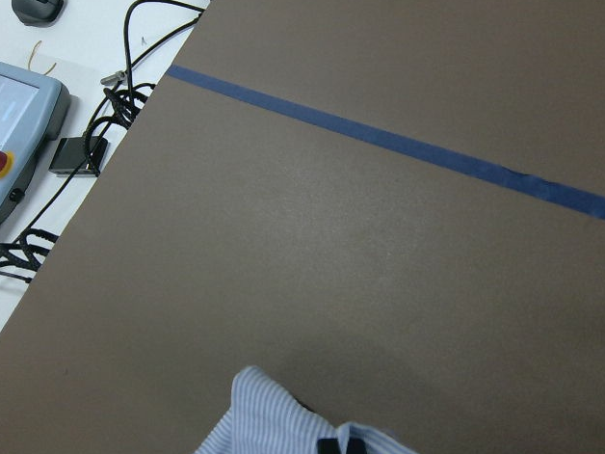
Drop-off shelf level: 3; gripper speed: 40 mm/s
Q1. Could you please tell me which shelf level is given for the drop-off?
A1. The drop-off shelf level is 3.

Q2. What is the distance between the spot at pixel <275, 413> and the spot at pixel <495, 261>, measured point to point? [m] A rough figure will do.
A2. 0.12 metres

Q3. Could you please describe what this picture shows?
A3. A light striped cloth lies at the bottom edge of a brown surface crossed by a strip of blue tape, with black cables and a grey device with a screen on a white surface at the upper left.

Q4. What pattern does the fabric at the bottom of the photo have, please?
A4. It has thin stripes.

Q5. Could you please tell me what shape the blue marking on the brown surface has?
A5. It is a long, straight, narrow strip.

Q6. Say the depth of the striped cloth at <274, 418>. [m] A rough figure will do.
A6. 0.19 metres

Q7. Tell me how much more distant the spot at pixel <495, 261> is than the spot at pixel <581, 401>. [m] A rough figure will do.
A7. 0.03 metres

